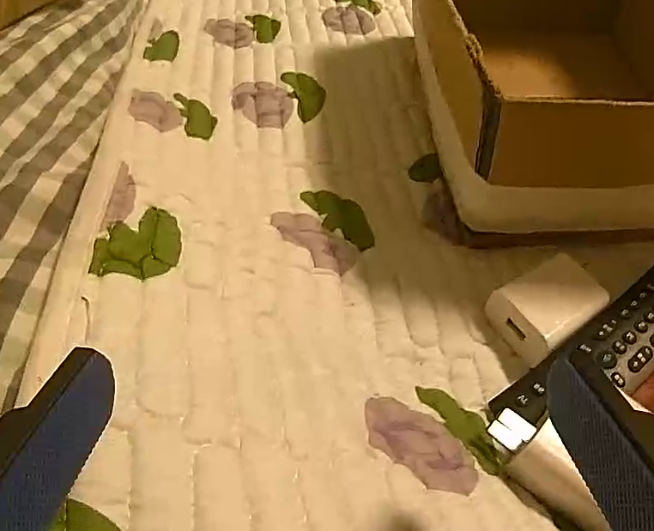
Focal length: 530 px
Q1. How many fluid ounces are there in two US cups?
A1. 16 fluid ounces

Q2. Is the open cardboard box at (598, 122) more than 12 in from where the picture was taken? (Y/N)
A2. N

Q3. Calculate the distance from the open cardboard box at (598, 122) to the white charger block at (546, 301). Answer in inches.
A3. 3.4 in

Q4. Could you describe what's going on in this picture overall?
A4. Two blue and black gripper fingers reach over a cream quilted cloth printed with purple flowers and green leaves. On the right are an open cardboard box, a white charger block, a black remote and another white item with a metal-tipped plug by it. A checked fabric runs along the left side.

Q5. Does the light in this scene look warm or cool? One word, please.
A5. Warm

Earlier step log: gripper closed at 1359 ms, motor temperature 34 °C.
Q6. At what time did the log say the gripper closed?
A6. The gripper closed at 1359 ms.

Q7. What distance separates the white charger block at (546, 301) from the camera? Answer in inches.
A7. 9.2 in

